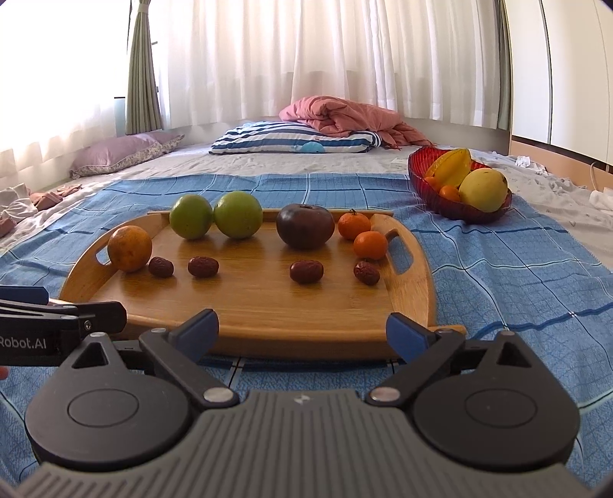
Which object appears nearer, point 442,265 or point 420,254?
point 420,254

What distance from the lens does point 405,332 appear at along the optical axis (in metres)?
0.11

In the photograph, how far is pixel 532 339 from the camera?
6.87 inches

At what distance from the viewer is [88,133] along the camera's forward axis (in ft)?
3.66

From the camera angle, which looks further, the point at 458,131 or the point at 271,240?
the point at 458,131

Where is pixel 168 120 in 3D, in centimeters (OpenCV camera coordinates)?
(-86.5, -80.0, 158.1)

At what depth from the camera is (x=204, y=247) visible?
0.34m

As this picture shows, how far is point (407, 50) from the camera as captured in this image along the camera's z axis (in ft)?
4.28

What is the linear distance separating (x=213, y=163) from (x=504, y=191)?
901 mm

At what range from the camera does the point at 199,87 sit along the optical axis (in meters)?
1.52

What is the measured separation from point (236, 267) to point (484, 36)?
6.557ft

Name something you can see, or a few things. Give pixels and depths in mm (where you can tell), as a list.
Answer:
- dark purple fruit [305,226]: 308 mm
- pink quilt [345,114]: 1054 mm
- red glass bowl [452,208]
- wooden tray [267,313]: 229 mm

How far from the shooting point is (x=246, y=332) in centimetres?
18.1

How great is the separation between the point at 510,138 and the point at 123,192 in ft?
6.09

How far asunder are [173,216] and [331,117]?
0.92 m

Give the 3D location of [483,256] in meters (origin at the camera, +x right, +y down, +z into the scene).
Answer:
(0.213, 0.014, 0.289)

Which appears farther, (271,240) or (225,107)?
(225,107)

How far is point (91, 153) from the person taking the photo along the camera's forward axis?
3.567ft
